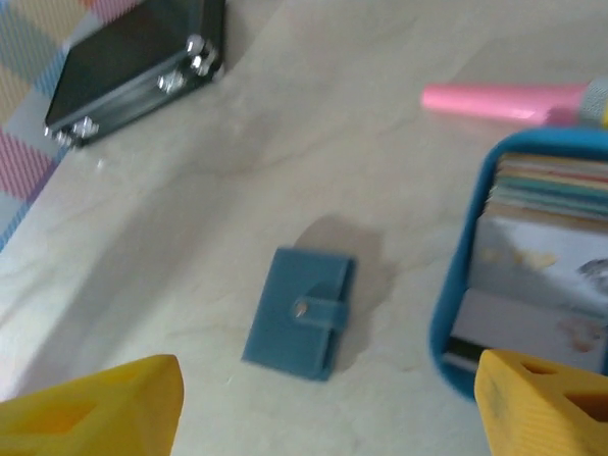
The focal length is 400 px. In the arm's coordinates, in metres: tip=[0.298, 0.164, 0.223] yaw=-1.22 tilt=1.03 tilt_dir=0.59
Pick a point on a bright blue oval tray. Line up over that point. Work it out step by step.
Bright blue oval tray: pixel (456, 285)
Where the gripper would land: (448, 427)
Gap right in the picture ≈ 0.022 m
Gap up in the picture ≈ 0.087 m
Picture right, in the arm's axes = (cos(yaw), sin(yaw)) = (cos(-1.22), sin(-1.22)) = (0.344, -0.939)
Picture up, in the arm's axes = (-sin(yaw), cos(yaw)) = (0.939, 0.344)
Move = gap right × picture right + gap up × picture up = 0.022 × (0.344, -0.939) + 0.087 × (0.939, 0.344) = (0.089, 0.009) m
Target = tip + move = (0.298, 0.164) + (0.089, 0.009) = (0.387, 0.173) m
Distance to move = √(0.089² + 0.009²) = 0.089 m
Lined up to begin with (within 0.02 m)? 0.089 ≥ 0.02, so no
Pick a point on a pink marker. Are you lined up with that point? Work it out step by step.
Pink marker: pixel (500, 100)
Where the gripper would land: (448, 427)
Gap right in the picture ≈ 0.083 m
Gap up in the picture ≈ 0.234 m
Picture right, in the arm's axes = (cos(yaw), sin(yaw)) = (cos(-1.22), sin(-1.22)) = (0.344, -0.939)
Picture up, in the arm's axes = (-sin(yaw), cos(yaw)) = (0.939, 0.344)
Move = gap right × picture right + gap up × picture up = 0.083 × (0.344, -0.939) + 0.234 × (0.939, 0.344) = (0.248, 0.003) m
Target = tip + move = (0.298, 0.164) + (0.248, 0.003) = (0.546, 0.167) m
Distance to move = √(0.248² + 0.003²) = 0.248 m
Lined up (within 0.02 m)? 0.248 ≥ 0.02, so no
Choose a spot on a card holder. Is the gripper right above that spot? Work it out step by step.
Card holder: pixel (303, 312)
Where the gripper would land: (448, 427)
Gap right in the picture ≈ -0.099 m
Gap up in the picture ≈ 0.085 m
Picture right, in the arm's axes = (cos(yaw), sin(yaw)) = (cos(-1.22), sin(-1.22)) = (0.344, -0.939)
Picture up, in the arm's axes = (-sin(yaw), cos(yaw)) = (0.939, 0.344)
Move = gap right × picture right + gap up × picture up = -0.099 × (0.344, -0.939) + 0.085 × (0.939, 0.344) = (0.046, 0.122) m
Target = tip + move = (0.298, 0.164) + (0.046, 0.122) = (0.344, 0.286) m
Distance to move = √(0.046² + 0.122²) = 0.130 m
Lined up (within 0.02 m)? 0.130 ≥ 0.02, so no
